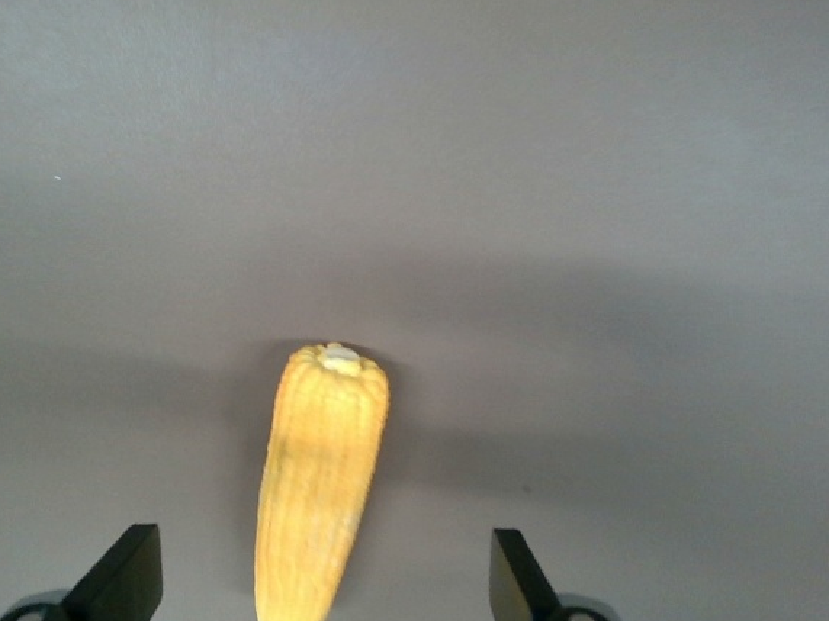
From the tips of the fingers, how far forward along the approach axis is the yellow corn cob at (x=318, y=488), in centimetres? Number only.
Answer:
8
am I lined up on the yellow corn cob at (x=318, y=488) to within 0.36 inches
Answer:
No
